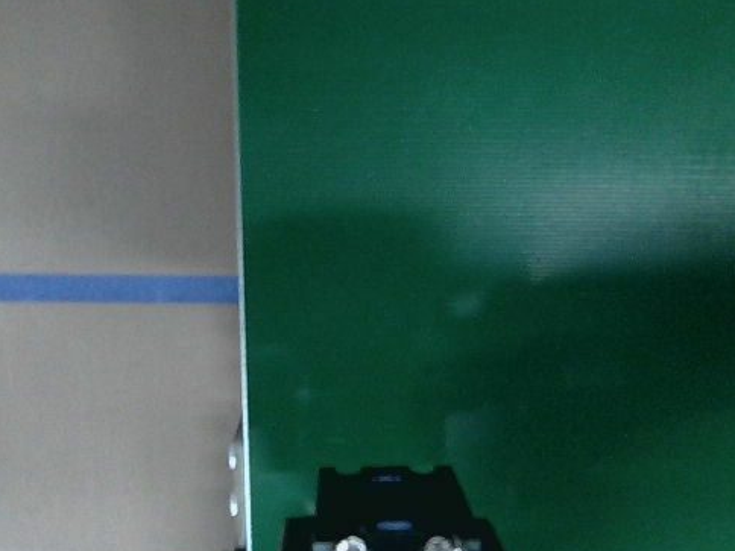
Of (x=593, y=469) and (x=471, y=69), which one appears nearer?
(x=471, y=69)

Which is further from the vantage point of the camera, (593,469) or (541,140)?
(593,469)

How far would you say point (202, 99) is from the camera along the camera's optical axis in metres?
0.229

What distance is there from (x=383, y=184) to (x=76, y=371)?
148 mm

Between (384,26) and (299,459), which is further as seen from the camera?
(299,459)

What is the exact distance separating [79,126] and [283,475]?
0.435 feet

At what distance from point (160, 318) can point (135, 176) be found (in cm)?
5.0

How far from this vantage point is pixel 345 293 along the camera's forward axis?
0.175m

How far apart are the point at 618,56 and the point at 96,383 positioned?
7.89 inches

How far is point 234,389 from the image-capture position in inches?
10.08

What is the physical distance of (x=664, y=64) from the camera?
16.6 cm

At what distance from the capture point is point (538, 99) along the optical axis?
166 millimetres

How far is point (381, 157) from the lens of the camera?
167 millimetres

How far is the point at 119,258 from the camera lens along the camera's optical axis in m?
0.241

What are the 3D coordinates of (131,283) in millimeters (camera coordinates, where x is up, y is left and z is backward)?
(-3, 83, -244)

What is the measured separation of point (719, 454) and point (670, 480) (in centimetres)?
1.4

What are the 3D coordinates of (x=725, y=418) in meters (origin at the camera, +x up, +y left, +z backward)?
(-0.038, -0.095, -0.189)

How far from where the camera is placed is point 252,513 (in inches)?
7.42

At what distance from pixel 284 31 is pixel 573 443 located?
0.127 meters

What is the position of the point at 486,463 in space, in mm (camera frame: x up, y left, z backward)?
(-51, -32, -189)

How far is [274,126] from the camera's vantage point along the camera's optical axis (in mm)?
164
